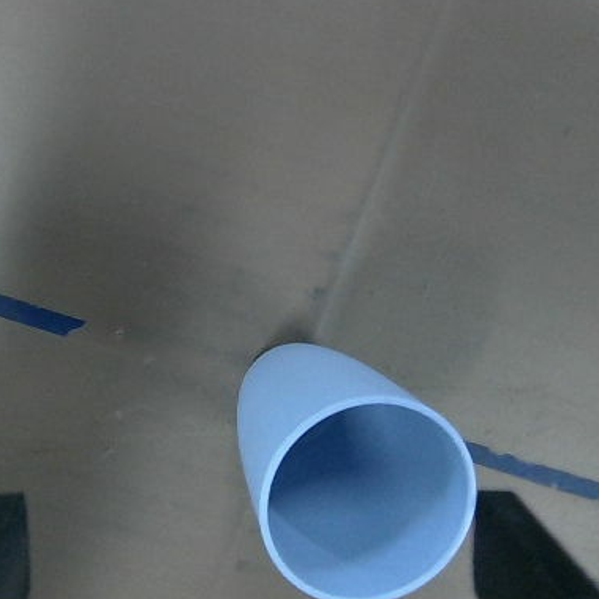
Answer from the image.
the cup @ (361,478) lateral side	right
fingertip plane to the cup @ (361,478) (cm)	16.1
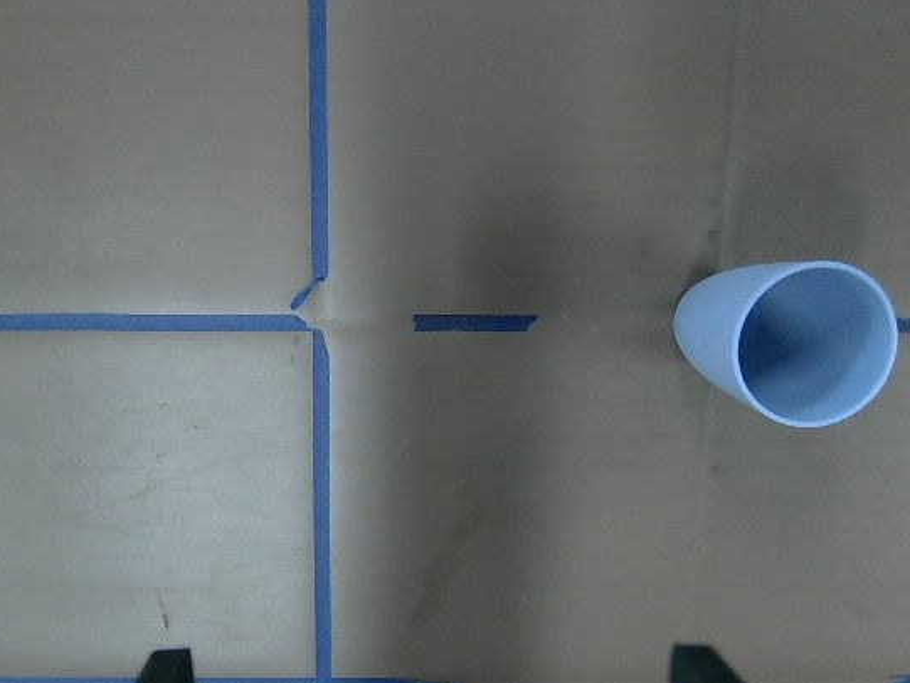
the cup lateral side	right
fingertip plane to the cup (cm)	28.4
